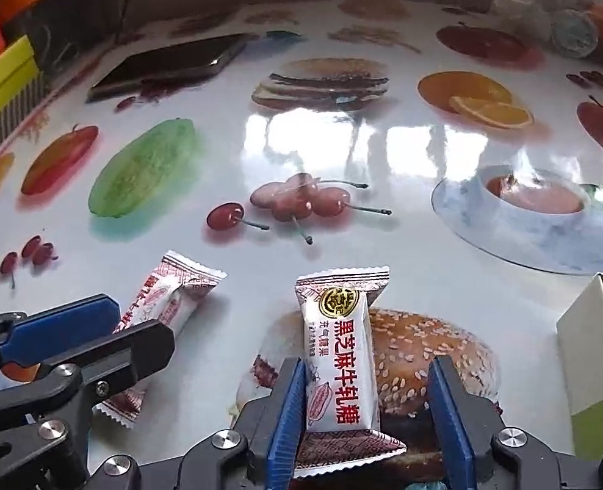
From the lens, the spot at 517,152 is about 18 cm away.
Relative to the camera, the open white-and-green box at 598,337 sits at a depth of 8 cm.
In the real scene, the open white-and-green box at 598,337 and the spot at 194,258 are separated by 16 cm, point to point.
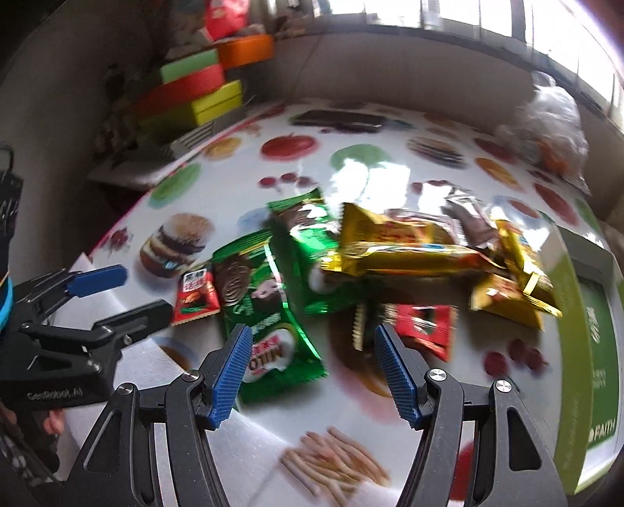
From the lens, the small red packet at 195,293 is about 16 cm away.
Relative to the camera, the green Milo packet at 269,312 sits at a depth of 15 cm.
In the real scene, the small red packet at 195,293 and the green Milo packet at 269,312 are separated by 6 cm, point to point.
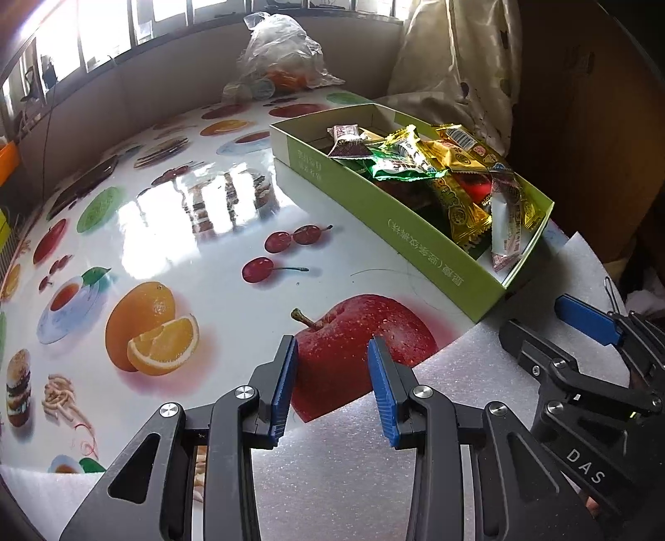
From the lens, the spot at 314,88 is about 43 cm away.
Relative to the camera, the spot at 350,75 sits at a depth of 53 cm.
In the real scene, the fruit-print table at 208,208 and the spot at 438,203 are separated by 19 cm, point to point.
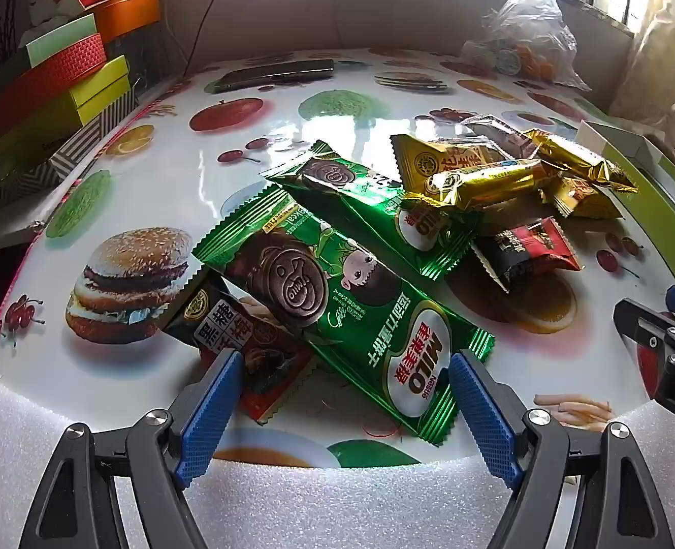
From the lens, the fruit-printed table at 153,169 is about 23 cm away.
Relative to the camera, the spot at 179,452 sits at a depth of 6 cm.
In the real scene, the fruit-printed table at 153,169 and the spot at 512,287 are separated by 28 cm, point to point.
